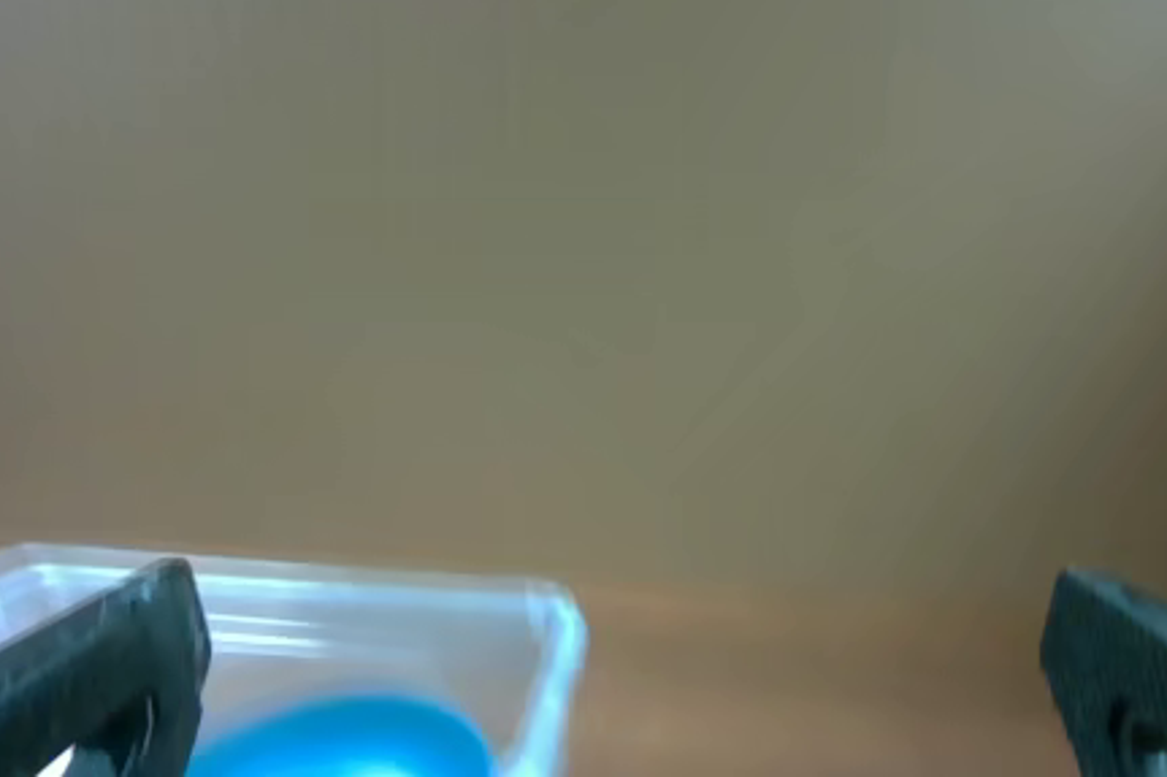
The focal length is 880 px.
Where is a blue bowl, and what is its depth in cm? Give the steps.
Position in the image: (358, 735)
Endpoints: (228, 736), (480, 736)
Apparent size = 480 - 228 = 252 px
Real size ~ 15.1 cm
Distance from the camera = focal length * real size / apparent size = 880 * 15.1 / 252 = 52.7 cm
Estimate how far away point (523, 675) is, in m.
0.53
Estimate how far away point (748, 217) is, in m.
0.66
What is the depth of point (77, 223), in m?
0.73
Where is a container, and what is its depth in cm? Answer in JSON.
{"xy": [467, 642], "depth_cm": 53.3}
